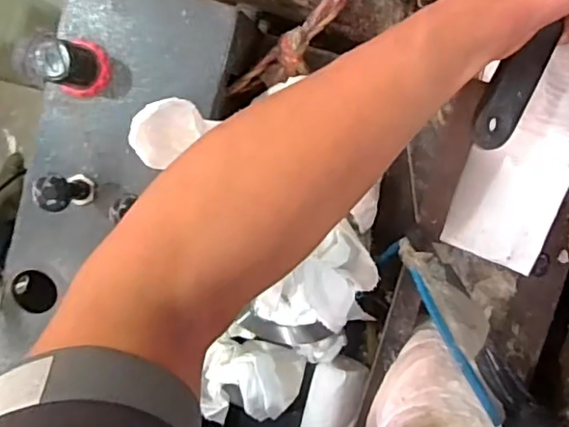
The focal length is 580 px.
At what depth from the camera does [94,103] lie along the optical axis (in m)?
0.41

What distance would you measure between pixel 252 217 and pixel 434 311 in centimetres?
15.1

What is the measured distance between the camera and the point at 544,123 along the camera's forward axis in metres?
0.36

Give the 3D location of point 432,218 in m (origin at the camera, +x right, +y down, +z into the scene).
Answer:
(0.102, 0.003, 0.385)

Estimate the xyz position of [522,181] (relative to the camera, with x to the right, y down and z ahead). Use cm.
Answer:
(16.2, -2.2, 37.4)

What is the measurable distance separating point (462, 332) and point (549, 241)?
0.338ft

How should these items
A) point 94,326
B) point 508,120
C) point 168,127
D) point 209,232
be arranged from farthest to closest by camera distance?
point 168,127
point 508,120
point 209,232
point 94,326

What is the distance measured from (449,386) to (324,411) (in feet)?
0.50

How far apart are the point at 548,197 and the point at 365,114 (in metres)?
0.18

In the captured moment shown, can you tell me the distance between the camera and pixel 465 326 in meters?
0.34

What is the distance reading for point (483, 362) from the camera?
0.35 m

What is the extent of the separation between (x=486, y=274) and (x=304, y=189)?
0.19m

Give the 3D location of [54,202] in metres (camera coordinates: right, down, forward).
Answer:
(-0.141, -0.007, 0.387)

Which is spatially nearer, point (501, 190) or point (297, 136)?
point (297, 136)

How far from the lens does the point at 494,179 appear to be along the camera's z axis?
37.8 centimetres

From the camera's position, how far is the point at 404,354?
0.39 m

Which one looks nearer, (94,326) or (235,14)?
(94,326)

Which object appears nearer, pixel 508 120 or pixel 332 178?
pixel 332 178

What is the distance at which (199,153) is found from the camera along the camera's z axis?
26.1 cm

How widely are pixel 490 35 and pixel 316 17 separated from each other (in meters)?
0.17

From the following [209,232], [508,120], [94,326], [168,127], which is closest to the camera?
[94,326]

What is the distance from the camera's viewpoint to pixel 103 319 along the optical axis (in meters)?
0.23

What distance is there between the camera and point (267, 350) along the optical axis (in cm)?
48.8
